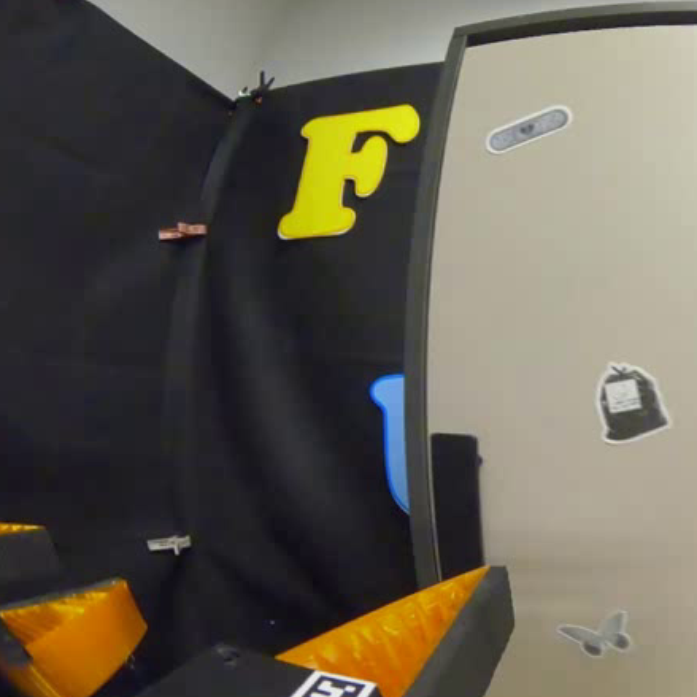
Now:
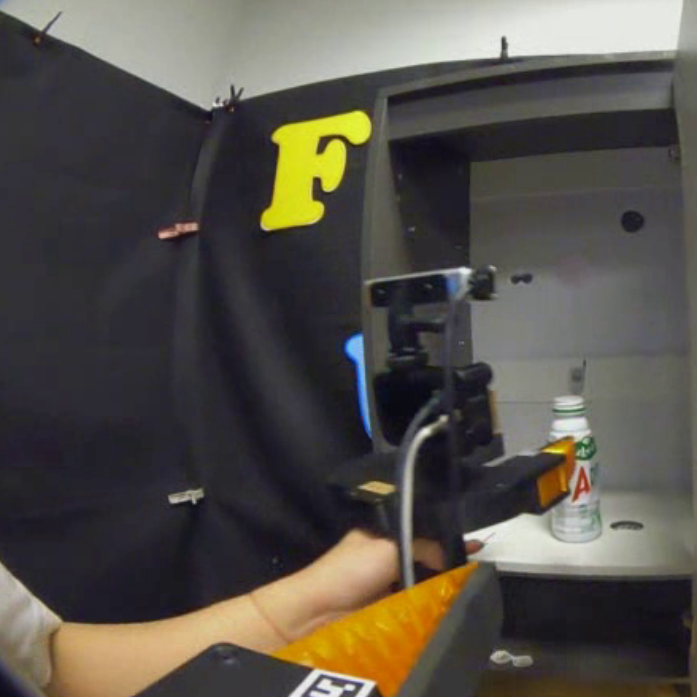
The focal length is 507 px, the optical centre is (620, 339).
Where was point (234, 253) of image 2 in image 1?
[244, 264]
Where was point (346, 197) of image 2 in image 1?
[384, 205]
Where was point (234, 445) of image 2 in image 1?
[229, 489]
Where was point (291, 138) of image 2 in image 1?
[323, 133]
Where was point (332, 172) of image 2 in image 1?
[369, 174]
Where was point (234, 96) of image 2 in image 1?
[264, 84]
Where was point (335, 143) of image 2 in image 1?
[375, 141]
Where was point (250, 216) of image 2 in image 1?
[267, 222]
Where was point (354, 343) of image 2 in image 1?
[386, 384]
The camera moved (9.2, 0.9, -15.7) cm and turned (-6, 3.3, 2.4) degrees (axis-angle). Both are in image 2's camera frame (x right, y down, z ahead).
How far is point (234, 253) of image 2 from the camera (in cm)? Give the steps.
In image 1: (244, 264)
Lens distortion: too large to triangulate
Depth ≈ 81.7 cm
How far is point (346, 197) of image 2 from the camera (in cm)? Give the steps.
In image 1: (384, 205)
Lens distortion: too large to triangulate
Depth ≈ 83.0 cm
